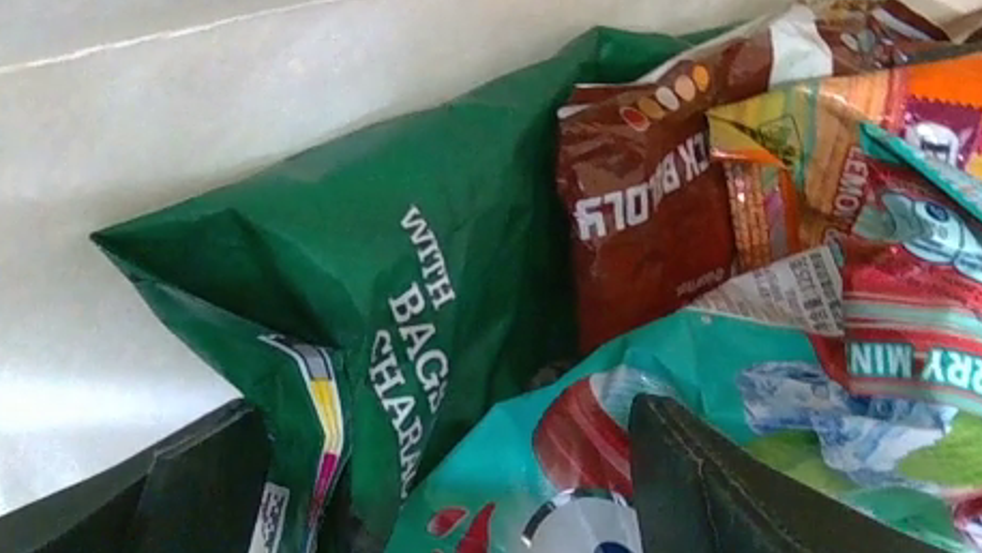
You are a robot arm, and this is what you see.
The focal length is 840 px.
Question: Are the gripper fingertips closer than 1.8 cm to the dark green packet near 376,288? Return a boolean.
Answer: False

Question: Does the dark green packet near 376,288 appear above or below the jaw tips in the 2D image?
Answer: Above

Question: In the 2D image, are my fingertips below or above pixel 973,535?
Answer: Above

